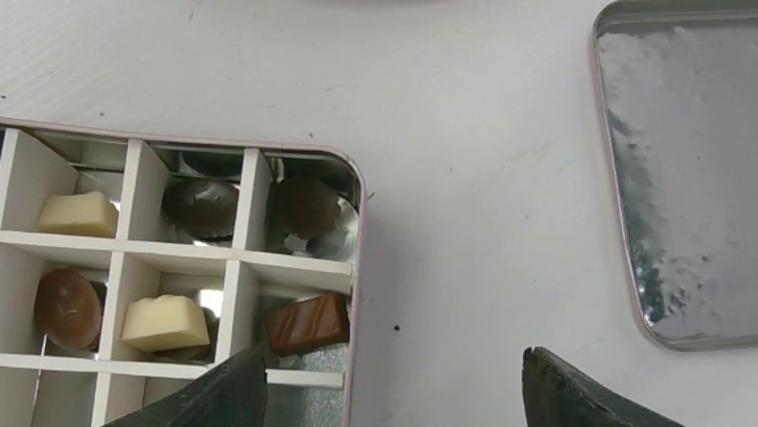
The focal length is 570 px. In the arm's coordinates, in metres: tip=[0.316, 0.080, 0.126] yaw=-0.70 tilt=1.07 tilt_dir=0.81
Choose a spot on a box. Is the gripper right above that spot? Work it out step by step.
Box: pixel (354, 294)
Going straight down, the gripper lands at: (368, 376)
Error right in the image ≈ -0.008 m
Error up in the image ≈ 0.028 m
Image right, in the arm's axes = (cos(yaw), sin(yaw)) = (cos(-0.70), sin(-0.70)) = (0.765, -0.644)
Image up, in the arm's axes = (-sin(yaw), cos(yaw)) = (0.644, 0.765)
Move = error right × image right + error up × image up = -0.008 × (0.765, -0.644) + 0.028 × (0.644, 0.765) = (0.012, 0.027) m
New position = tip + move = (0.316, 0.080) + (0.012, 0.027) = (0.328, 0.107) m
Length of the move = √(0.012² + 0.027²) = 0.030 m
Lined up (within 0.02 m)? 0.030 ≥ 0.02, so no
